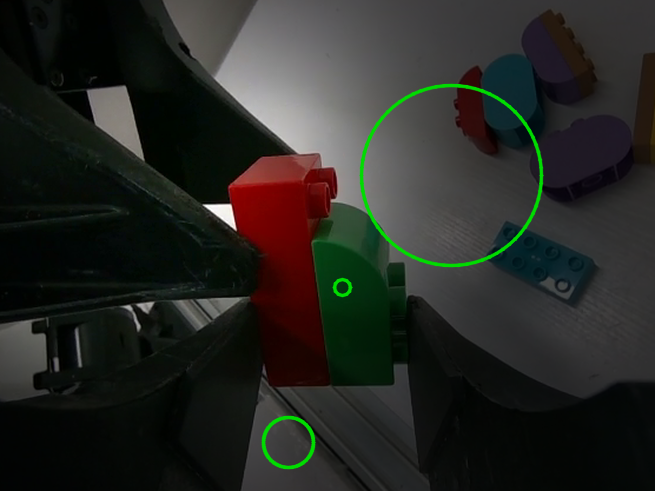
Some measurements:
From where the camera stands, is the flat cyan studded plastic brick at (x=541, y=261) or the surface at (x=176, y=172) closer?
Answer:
The surface at (x=176, y=172).
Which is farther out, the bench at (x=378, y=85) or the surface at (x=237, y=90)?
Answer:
The surface at (x=237, y=90).
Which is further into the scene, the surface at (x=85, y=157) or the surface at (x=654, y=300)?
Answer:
The surface at (x=654, y=300).
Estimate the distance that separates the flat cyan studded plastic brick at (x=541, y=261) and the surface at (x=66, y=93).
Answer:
Around 27.9 cm.
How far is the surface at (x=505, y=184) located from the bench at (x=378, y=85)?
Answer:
Around 17.2 cm.
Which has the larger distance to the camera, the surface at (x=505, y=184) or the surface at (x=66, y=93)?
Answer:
The surface at (x=505, y=184).
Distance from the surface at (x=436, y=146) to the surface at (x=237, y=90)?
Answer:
Around 30.1 cm.
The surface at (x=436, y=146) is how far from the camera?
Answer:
Around 39.3 cm.
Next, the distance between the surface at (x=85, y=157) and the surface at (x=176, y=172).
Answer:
Around 9.2 cm.
